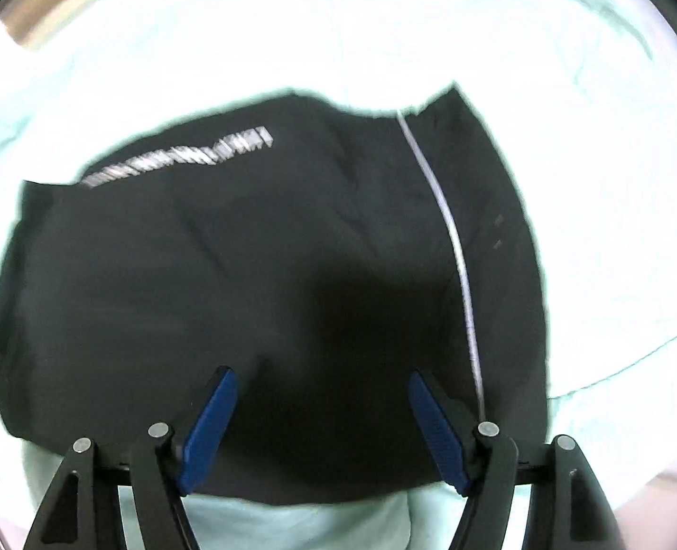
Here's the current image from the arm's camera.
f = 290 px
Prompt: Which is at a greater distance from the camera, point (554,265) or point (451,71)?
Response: Point (451,71)

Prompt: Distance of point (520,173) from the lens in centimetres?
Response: 26.9 cm

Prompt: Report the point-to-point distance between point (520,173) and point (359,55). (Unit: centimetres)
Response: 26.6 cm

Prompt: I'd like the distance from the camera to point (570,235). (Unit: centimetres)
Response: 25.1 cm

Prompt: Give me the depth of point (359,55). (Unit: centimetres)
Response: 32.8 cm

